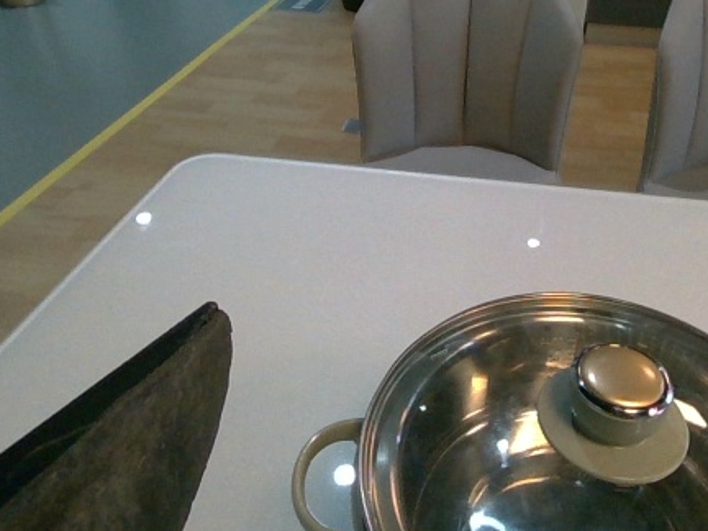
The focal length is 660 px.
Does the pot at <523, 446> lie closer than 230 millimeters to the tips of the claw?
Nope
